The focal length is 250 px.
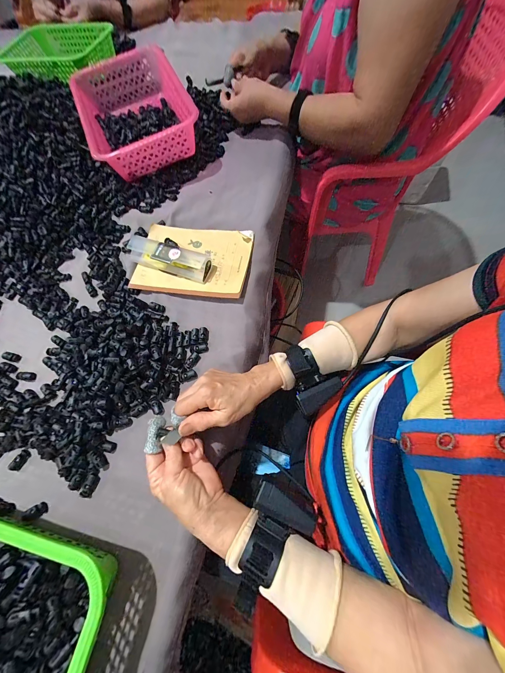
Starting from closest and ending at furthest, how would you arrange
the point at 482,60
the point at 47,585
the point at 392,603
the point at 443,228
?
the point at 392,603 → the point at 47,585 → the point at 482,60 → the point at 443,228

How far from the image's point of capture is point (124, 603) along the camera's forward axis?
28.9 centimetres

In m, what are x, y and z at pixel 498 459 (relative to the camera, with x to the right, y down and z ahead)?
(0.164, 0.082, 0.164)

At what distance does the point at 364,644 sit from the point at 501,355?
0.860ft

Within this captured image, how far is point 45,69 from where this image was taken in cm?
66.6

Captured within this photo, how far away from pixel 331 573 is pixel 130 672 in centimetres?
24.7

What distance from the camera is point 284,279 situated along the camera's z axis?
671 mm

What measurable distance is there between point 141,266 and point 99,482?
13.90 inches

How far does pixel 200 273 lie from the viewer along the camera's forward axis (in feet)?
1.437

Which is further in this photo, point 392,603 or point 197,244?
point 197,244

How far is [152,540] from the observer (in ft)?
1.019

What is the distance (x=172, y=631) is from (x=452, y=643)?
28.5 cm

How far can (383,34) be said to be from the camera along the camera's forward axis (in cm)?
35.6

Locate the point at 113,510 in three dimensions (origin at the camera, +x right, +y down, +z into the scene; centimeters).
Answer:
(-18.4, 23.0, 32.6)

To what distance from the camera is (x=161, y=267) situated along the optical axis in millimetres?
450

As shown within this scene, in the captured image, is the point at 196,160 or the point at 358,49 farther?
the point at 196,160

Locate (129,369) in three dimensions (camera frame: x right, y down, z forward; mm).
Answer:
(-183, 49, 368)

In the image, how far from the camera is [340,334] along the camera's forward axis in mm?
338

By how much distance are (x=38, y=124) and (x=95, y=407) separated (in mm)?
582

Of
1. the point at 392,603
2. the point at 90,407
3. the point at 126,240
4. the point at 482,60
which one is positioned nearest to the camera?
the point at 392,603

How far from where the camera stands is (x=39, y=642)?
0.790ft

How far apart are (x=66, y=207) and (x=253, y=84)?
0.454 meters
